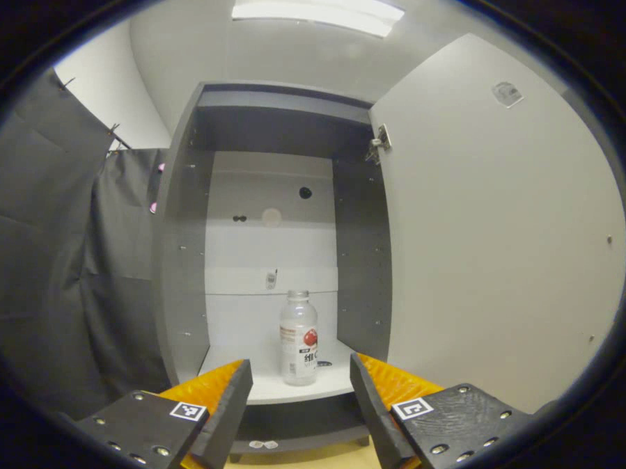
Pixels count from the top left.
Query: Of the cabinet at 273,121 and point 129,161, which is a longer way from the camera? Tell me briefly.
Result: Of the cabinet at 273,121 and point 129,161, the camera is farther from point 129,161.
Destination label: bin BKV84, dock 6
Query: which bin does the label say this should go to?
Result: The label says bin BKV84.
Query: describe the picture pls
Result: A wrist-camera view of a gripper facing an open grey cabinet that holds a single clear bottle, with a dark curtain off to the left.
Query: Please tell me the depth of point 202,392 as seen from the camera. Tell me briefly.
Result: The camera sees point 202,392 at a depth of 8.7 cm.
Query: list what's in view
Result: A clear bottle with a printed label, an open cabinet with its door, dark curtain material, a ceiling light and two gripper fingers.
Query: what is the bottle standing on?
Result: the white shelf inside the cabinet
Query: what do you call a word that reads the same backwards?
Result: a palindrome
